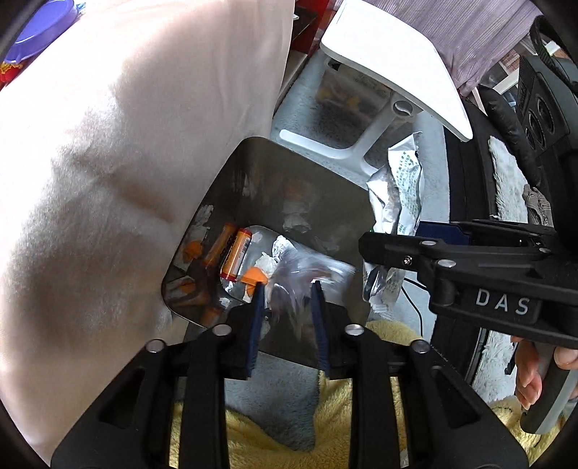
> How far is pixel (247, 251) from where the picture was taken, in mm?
roughly 401 millimetres
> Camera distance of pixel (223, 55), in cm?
roughly 8.8 centimetres
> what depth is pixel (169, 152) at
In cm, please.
roughly 9.3 centimetres
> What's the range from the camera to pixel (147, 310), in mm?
roughly 134 millimetres
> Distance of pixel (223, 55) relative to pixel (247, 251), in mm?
roughly 342 millimetres
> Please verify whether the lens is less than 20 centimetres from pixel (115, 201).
yes
